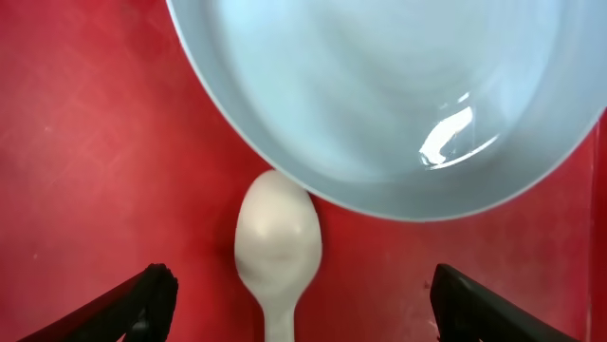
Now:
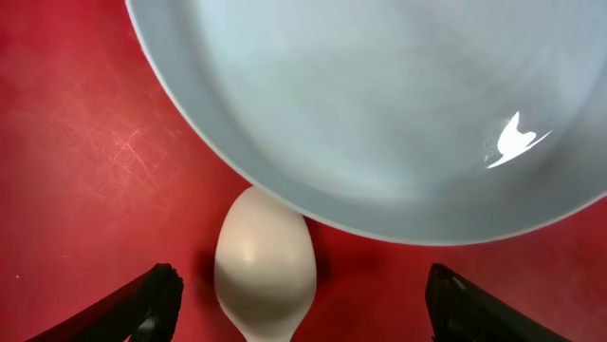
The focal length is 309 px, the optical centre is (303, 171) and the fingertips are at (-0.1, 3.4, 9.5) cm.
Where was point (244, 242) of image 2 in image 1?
[259, 220]
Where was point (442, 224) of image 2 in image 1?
[408, 203]
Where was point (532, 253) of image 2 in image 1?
[481, 228]
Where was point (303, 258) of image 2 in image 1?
[309, 233]
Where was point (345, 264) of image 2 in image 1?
[344, 237]
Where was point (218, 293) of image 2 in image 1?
[237, 264]
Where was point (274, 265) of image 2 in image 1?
[285, 238]
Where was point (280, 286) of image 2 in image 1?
[290, 255]
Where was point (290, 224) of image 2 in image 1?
[300, 203]
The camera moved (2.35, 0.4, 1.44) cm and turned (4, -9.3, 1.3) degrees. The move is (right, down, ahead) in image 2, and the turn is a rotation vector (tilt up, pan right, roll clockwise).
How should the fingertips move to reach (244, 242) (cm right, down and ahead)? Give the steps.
Same point in image 1: (259, 220)
Lens distortion: small
Corrected for the turn = (259, 220) rotated by (-4, 9.3, -1.3) degrees = (311, 242)
Disparity in x = 311 - 244 = 67 px
Pixels from centre = 311 - 303 = 8 px
Depth = (focal length × move right - pixels from centre × move ahead) / disparity = (309 × 2.35 - 8 × 1.44) / 67 = (726.15 - 11.52) / 67 = 714.63 / 67 = 10.7 cm
Right of the camera = (x - centre x) × depth / focal length = (244 - 303) × 10.7 / 309 = -2.0 cm
Down from the camera = (y - centre y) × depth / focal length = (242 - 171) × 10.7 / 309 = 2.5 cm
From the fingertips = (right, down, depth) - fingertips = (-2.0, 2.5, 10.7) - (-0.1, 3.4, 9.5) = (-1.9, -0.9, 1.2) cm
Between the fingers? maybe
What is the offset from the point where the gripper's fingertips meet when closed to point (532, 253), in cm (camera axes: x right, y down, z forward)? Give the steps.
Same point in image 1: (481, 228)
Lens distortion: small
Corrected for the turn = (481, 228) rotated by (-4, 9.3, -1.3) degrees = (561, 254)
Disparity in x = 561 - 532 = 29 px
Pixels from centre = 561 - 303 = 258 px
Depth = (focal length × move right - pixels from centre × move ahead) / disparity = (309 × 2.35 - 258 × 1.44) / 29 = (726.15 - 371.52) / 29 = 354.63 / 29 = 12.2 cm
Right of the camera ≈ 9.2 cm
Down from the camera ≈ 3.2 cm
From the fingertips = (right, down, depth) - fingertips = (9.2, 3.2, 12.2) - (-0.1, 3.4, 9.5) = (9.3, -0.2, 2.7) cm
Between the fingers? no
